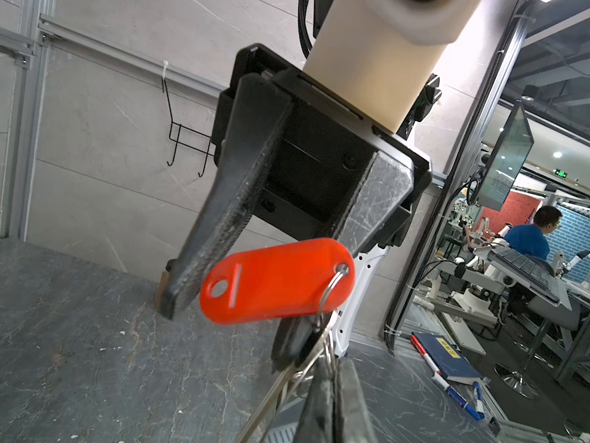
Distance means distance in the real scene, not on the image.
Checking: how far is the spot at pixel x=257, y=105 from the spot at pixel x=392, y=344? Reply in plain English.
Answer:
The straight-line distance between the spot at pixel x=257, y=105 and the spot at pixel x=392, y=344 is 83.7cm.
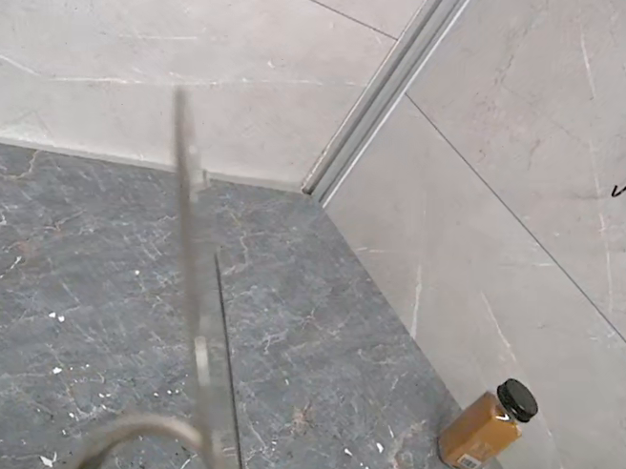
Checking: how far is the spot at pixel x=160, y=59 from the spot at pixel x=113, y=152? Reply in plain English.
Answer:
The straight-line distance between the spot at pixel x=160, y=59 and the spot at pixel x=113, y=152 is 11.5cm.
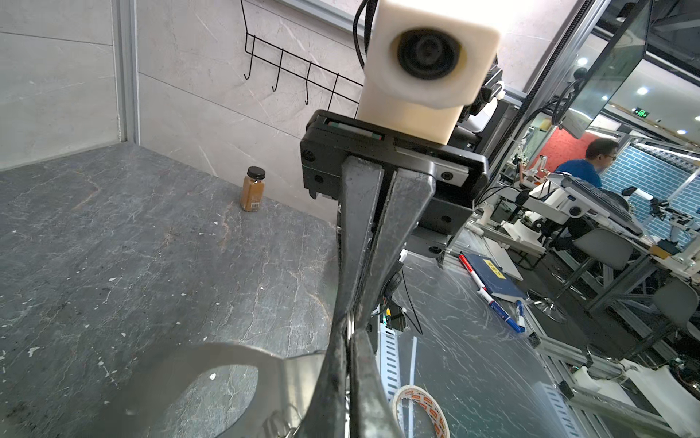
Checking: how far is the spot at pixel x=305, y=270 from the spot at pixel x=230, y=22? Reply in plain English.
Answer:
The straight-line distance between the spot at pixel x=305, y=270 and the spot at pixel x=230, y=22 is 60.5cm.
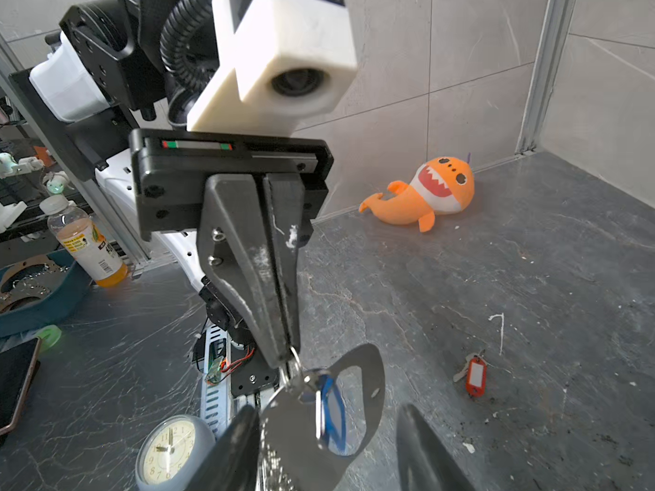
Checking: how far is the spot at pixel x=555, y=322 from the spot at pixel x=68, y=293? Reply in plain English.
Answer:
The straight-line distance between the spot at pixel x=555, y=322 and the spot at pixel x=68, y=293 is 86.9cm.
